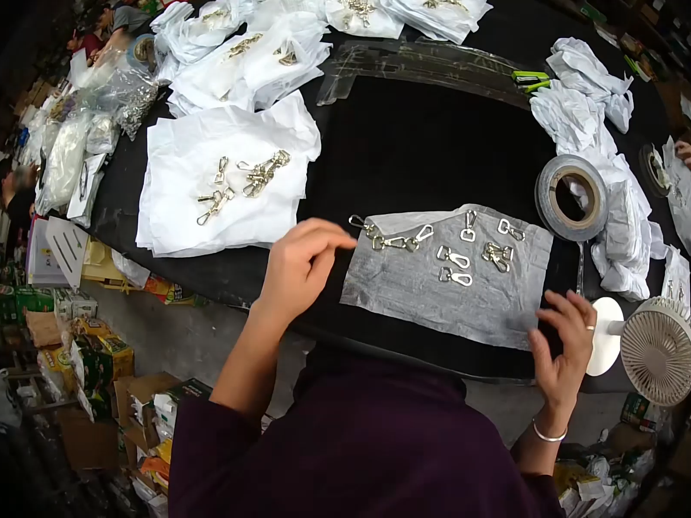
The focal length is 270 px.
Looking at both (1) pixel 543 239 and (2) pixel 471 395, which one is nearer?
(1) pixel 543 239

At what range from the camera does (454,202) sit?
45.7cm

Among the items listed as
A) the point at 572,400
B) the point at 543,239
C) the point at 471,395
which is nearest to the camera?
the point at 572,400

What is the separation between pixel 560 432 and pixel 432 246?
1.102 ft

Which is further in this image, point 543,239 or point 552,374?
point 543,239

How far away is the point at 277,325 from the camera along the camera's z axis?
11.31 inches

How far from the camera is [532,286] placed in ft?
1.073

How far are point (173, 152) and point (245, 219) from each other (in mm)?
208

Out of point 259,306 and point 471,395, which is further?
point 471,395

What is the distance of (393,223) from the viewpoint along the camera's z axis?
1.139ft

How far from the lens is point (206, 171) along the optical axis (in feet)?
1.257

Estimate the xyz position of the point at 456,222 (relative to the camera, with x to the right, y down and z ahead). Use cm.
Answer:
(16.2, -5.3, 36.2)

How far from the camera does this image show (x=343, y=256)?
1.229 feet

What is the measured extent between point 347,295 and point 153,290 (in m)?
0.904

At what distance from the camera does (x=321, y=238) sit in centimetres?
28.6

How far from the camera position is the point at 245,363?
29.5cm

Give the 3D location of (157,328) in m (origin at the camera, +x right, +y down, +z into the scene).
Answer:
(-1.137, 0.416, 1.260)

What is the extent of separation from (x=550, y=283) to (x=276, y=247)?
0.403 m

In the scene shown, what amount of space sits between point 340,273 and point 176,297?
92.0cm

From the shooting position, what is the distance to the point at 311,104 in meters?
0.430

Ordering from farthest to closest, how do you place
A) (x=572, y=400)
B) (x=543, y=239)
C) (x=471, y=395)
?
1. (x=471, y=395)
2. (x=543, y=239)
3. (x=572, y=400)

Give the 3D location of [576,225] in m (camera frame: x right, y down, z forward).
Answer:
(0.360, -0.053, 0.295)

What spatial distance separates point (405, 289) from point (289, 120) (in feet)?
0.969
